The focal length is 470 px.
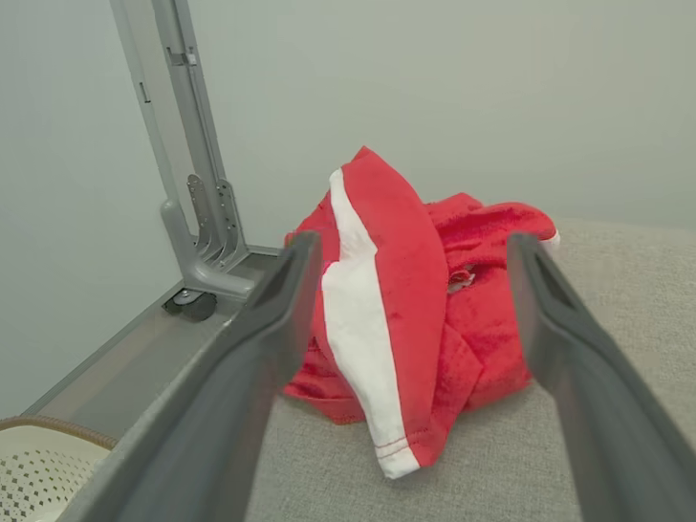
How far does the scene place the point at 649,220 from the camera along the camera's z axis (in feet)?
2.36

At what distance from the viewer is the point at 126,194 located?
0.82 meters

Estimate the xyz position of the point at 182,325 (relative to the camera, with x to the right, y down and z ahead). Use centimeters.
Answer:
(-33.4, 13.0, 100.8)

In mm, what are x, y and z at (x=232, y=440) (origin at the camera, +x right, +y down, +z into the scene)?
(-16, 25, 69)

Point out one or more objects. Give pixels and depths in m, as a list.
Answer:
- garment (409, 314): 0.276 m

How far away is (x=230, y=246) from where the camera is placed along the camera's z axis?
1.09 meters

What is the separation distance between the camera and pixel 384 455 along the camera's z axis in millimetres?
252

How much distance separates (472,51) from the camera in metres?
0.69

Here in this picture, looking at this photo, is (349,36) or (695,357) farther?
(349,36)

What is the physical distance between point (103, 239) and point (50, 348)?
0.18 meters

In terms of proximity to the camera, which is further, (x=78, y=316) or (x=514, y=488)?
(x=78, y=316)

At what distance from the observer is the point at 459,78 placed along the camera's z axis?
0.72 meters

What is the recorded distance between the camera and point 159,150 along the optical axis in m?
0.87

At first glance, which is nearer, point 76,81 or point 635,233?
point 635,233

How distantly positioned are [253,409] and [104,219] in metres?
0.81

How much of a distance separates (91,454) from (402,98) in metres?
0.67

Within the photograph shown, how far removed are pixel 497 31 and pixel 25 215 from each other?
0.72 metres

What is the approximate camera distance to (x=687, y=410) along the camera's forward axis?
0.855 feet
